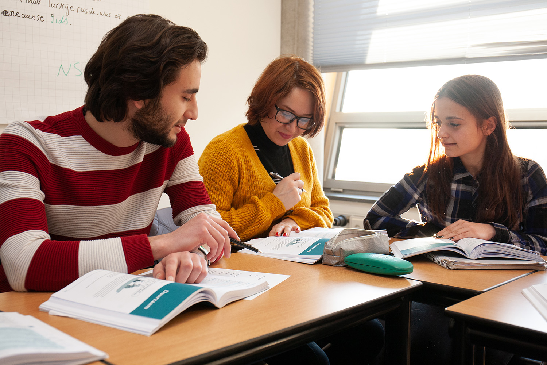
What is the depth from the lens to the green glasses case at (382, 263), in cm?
106.4
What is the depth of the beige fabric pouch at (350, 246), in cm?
118.5
